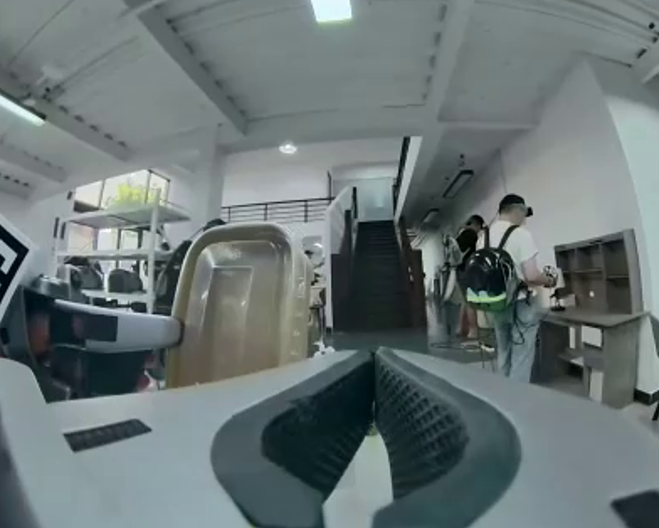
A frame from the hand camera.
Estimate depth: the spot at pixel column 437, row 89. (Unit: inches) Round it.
73 inches

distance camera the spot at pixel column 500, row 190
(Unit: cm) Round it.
320 centimetres

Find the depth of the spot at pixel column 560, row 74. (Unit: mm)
1437 millimetres

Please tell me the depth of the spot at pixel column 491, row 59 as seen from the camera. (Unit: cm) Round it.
152 centimetres

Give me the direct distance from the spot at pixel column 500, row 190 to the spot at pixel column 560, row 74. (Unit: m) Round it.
1.94 metres

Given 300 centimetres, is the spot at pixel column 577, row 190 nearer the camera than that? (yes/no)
Yes

